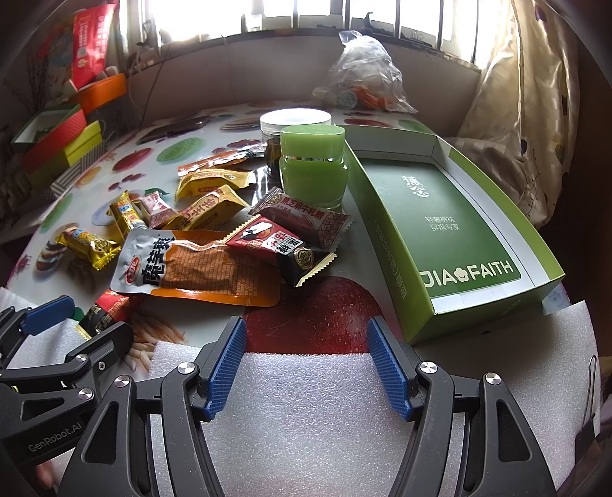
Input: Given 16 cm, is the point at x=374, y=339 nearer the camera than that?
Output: yes
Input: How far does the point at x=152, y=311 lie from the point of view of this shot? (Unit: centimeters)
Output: 12.9 cm
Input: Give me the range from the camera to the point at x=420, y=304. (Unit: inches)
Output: 3.9 in
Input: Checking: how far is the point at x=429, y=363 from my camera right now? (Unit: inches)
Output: 2.9 in
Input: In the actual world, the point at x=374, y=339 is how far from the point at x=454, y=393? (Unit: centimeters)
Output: 5.1 cm
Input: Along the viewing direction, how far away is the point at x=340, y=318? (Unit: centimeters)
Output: 12.8 cm
